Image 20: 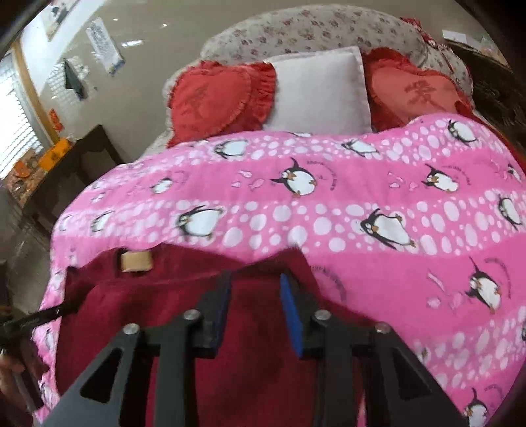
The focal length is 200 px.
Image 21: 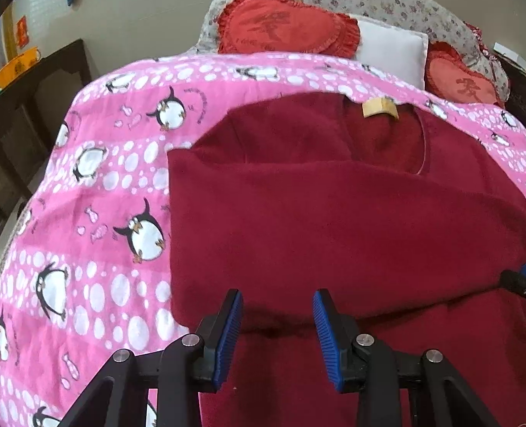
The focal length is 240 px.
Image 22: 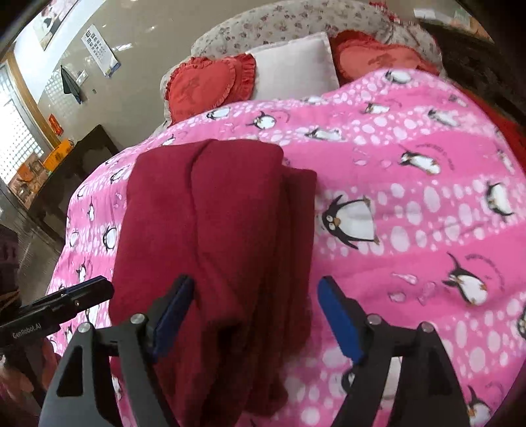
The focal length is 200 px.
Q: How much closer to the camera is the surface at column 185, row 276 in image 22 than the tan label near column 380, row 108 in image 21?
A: 0.096 m
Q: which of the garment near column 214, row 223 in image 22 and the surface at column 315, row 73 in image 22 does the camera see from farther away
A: The surface at column 315, row 73 in image 22
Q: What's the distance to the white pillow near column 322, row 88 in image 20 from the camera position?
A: Roughly 0.429 m
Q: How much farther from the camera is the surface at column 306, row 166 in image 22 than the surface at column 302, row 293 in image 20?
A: 0.098 m
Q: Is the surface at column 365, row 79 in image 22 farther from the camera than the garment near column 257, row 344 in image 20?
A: Yes
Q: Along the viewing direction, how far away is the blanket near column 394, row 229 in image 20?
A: Roughly 0.152 m
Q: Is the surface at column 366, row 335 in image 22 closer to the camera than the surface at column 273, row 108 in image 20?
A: Yes
